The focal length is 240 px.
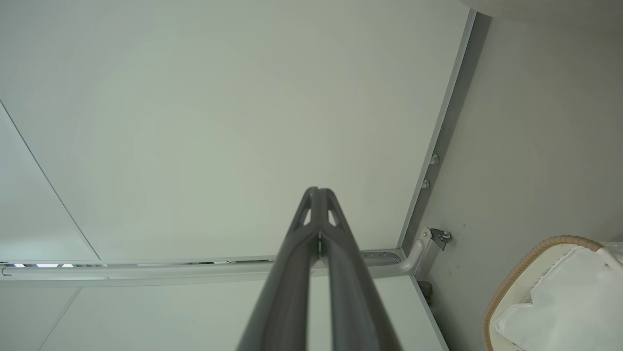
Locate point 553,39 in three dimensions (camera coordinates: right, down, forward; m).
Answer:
(0.455, -0.255, 0.422)

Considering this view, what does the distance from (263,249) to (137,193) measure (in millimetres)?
448

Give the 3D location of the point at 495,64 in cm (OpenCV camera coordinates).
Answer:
(44.4, -26.7, 56.1)

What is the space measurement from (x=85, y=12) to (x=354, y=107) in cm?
63.3

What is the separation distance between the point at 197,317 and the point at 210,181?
40.9 centimetres

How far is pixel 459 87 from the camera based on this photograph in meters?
0.69

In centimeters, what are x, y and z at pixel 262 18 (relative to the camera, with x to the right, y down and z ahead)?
(-10.8, -34.2, 51.8)

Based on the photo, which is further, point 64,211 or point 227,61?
point 64,211

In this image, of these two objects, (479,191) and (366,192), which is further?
(366,192)

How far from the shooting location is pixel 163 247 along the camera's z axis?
0.83 metres

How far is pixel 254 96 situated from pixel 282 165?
8.43 inches

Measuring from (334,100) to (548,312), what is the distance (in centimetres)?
59.2

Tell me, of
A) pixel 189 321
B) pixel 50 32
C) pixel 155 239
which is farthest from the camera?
pixel 155 239

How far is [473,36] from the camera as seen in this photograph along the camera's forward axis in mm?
627

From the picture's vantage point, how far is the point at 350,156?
2.363 ft

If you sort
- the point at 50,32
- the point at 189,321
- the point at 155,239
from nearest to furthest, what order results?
the point at 50,32 → the point at 189,321 → the point at 155,239

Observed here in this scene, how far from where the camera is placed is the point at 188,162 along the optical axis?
670 millimetres

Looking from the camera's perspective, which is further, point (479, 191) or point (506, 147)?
point (479, 191)

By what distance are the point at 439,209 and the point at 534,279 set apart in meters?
0.45

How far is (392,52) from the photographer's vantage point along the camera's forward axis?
1.888 ft

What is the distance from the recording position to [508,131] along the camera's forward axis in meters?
0.53

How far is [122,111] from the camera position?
57.8 cm

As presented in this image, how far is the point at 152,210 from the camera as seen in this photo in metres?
0.74
